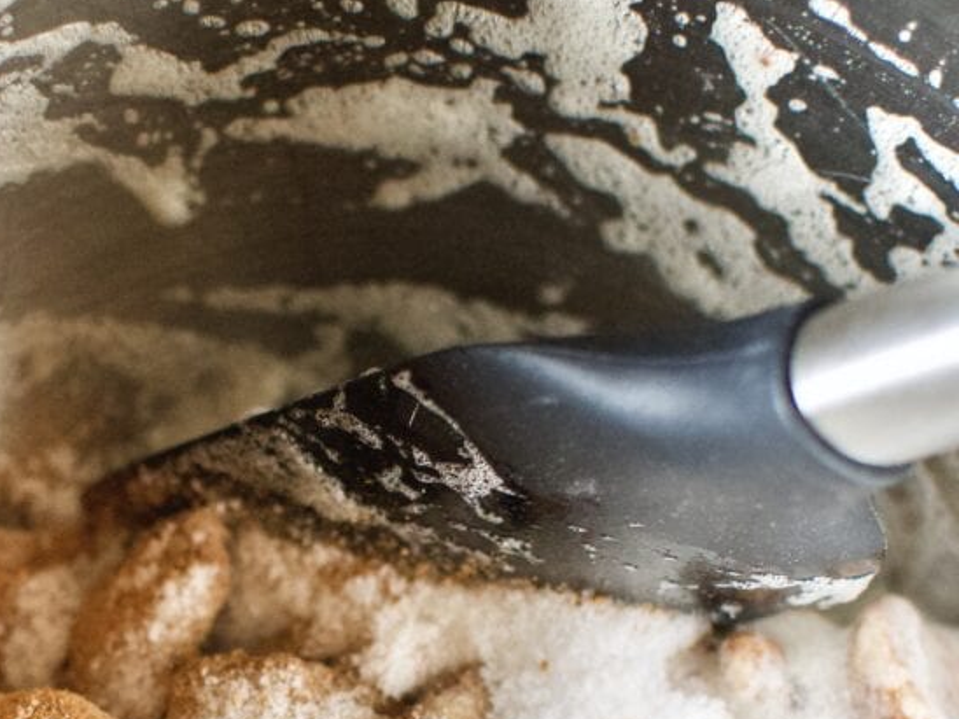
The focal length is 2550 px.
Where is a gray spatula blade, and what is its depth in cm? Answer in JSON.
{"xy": [573, 467], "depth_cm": 30.2}
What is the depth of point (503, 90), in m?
0.315
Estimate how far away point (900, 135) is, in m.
0.304
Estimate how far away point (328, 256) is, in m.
0.342
